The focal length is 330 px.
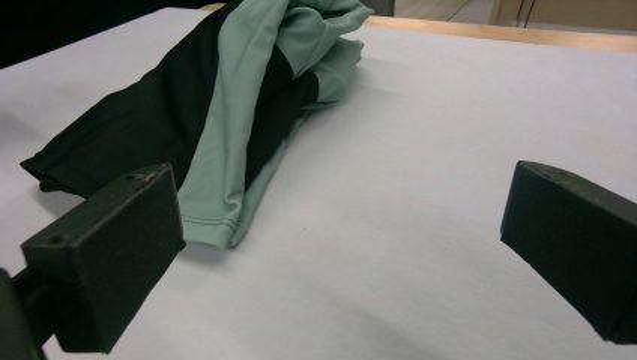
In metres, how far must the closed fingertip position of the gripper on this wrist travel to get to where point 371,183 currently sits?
0.10

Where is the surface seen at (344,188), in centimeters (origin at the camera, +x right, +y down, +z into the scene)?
(1.7, 0.5, 21.0)

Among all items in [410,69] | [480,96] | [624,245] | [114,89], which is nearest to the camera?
[624,245]

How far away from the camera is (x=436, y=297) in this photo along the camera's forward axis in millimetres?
151

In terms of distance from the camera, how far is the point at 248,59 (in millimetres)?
199

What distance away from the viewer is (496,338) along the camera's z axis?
0.444ft

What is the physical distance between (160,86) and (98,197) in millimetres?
220

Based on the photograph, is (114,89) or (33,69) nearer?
(114,89)

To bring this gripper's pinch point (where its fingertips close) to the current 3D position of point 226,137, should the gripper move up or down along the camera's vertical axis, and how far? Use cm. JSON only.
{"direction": "up", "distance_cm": 3.2}

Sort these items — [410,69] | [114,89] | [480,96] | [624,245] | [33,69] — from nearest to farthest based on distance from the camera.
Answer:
[624,245] → [480,96] → [410,69] → [114,89] → [33,69]

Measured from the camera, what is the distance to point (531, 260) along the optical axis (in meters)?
0.08

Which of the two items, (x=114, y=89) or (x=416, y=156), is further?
(x=114, y=89)

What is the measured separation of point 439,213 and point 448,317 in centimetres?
6.1

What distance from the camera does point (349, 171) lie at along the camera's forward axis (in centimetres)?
22.0

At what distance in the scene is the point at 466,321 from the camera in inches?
5.57

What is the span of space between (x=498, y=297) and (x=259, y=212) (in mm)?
135

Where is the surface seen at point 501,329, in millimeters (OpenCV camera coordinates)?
(78, 64, 138)

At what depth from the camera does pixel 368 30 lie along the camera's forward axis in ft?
1.34

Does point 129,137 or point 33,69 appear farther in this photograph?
point 33,69

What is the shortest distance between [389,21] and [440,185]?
14.50 inches

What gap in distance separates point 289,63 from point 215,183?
9.6 cm

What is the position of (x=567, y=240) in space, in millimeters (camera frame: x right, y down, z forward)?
(57, 14, 74)

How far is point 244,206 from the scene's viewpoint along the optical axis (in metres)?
0.20

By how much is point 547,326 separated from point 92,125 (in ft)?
0.96

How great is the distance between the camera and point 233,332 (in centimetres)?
14.9

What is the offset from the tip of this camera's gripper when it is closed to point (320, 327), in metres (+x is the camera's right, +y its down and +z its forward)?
(-0.008, 0.060, 0.034)

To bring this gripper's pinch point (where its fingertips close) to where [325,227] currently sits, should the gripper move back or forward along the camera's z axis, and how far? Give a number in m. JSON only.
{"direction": "forward", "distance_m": 0.076}
